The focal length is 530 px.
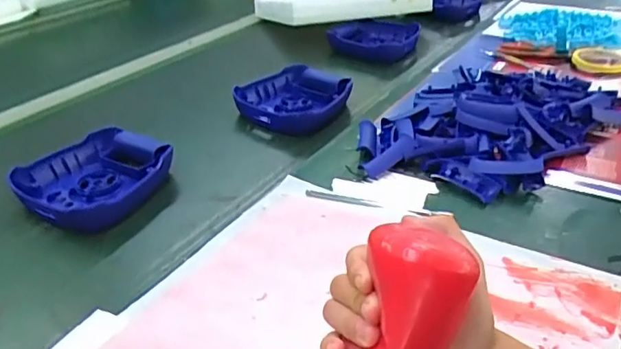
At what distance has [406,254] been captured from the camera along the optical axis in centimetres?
27.8

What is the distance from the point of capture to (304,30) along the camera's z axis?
1083 millimetres

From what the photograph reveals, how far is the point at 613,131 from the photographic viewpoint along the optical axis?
0.748 meters

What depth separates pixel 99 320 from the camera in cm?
49.6

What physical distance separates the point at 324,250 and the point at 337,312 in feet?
0.754

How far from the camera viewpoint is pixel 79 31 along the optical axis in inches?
69.93

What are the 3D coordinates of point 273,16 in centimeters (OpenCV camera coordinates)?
(-8.3, -35.1, 118.4)

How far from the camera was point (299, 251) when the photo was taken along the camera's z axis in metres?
0.554

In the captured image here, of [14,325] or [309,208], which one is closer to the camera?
[14,325]

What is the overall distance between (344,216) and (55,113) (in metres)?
0.718

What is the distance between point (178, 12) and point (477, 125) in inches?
50.76

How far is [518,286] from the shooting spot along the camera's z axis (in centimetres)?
50.6

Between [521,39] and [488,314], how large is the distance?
0.868 metres

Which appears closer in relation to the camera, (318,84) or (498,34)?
(318,84)

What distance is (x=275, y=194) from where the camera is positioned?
2.121 feet

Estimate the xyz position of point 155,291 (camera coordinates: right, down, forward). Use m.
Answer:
(-0.151, 0.114, 0.519)

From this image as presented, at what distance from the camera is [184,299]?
0.507 metres

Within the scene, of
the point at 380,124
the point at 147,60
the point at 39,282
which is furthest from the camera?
the point at 147,60

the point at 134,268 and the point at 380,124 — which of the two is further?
the point at 380,124

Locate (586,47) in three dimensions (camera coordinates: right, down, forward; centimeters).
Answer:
(50.4, -23.2, 97.1)

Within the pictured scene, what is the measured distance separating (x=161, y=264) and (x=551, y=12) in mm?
971

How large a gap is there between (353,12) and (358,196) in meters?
0.712

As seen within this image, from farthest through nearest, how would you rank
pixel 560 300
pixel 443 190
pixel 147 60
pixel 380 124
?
1. pixel 147 60
2. pixel 380 124
3. pixel 443 190
4. pixel 560 300
